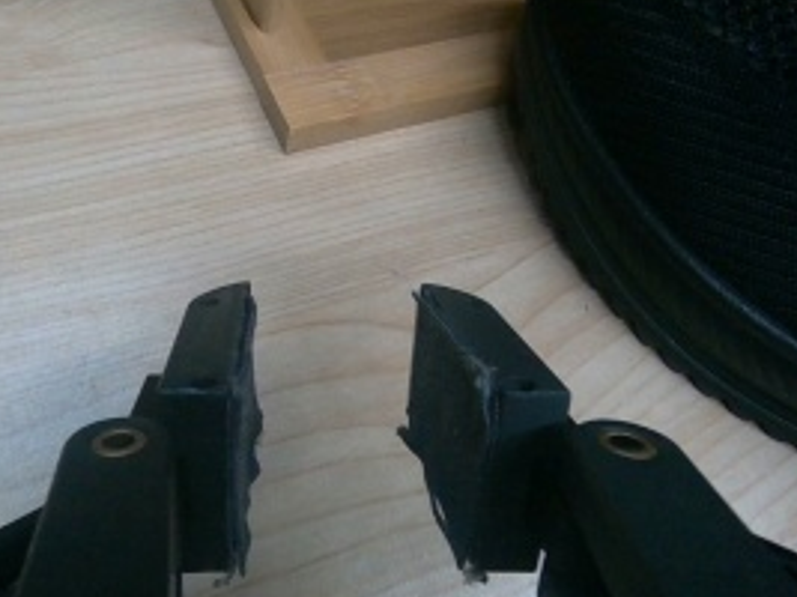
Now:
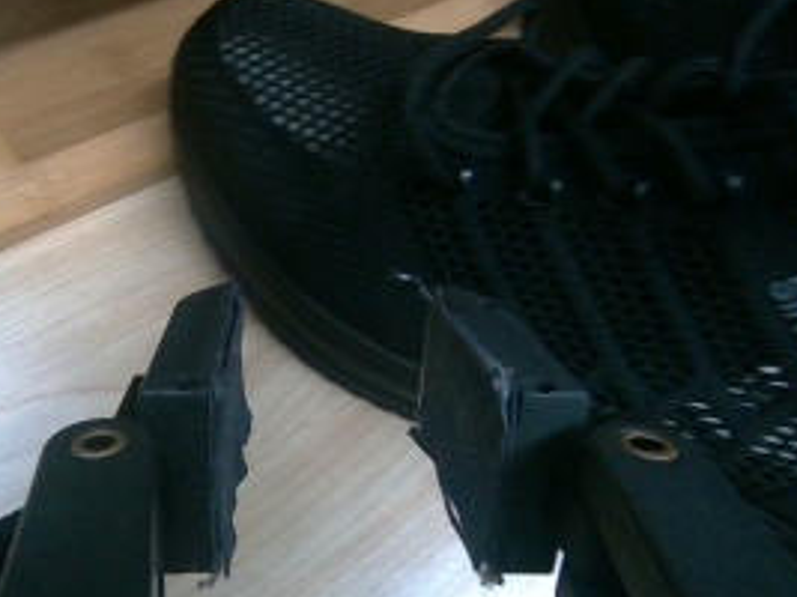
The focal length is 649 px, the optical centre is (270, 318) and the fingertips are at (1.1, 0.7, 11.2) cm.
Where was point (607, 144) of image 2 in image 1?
out of view
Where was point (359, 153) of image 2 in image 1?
out of view
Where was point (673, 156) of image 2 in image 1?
out of view
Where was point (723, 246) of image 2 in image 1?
out of view
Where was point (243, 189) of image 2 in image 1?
[637, 113]
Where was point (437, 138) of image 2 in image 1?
out of view
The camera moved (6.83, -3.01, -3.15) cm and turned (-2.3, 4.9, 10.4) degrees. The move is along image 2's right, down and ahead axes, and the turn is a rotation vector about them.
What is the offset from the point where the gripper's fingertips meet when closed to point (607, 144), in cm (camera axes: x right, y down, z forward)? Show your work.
In image 1: out of view, so can't triangulate
Depth ≈ 15.6 cm
Right of the camera = (x - centre x) × depth / focal length = (607 - 270) × 15.6 / 649 = 8.1 cm
Down from the camera = (y - centre y) × depth / focal length = (144 - 318) × 15.6 / 649 = -4.2 cm
Offset = (right, down, depth) - fingertips = (8.1, -4.2, 15.6) - (1.1, 0.7, 11.2) = (7.0, -4.9, 4.4) cm
Would closing now pinch that exact spot? no
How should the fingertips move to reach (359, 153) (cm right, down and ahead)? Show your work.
In image 1: out of view, so can't triangulate
Depth ≈ 16.7 cm
Right of the camera = (x - centre x) × depth / focal length = (359 - 270) × 16.7 / 649 = 2.3 cm
Down from the camera = (y - centre y) × depth / focal length = (153 - 318) × 16.7 / 649 = -4.2 cm
Offset = (right, down, depth) - fingertips = (2.3, -4.2, 16.7) - (1.1, 0.7, 11.2) = (1.2, -4.9, 5.5) cm
Would closing now pinch that exact spot? no
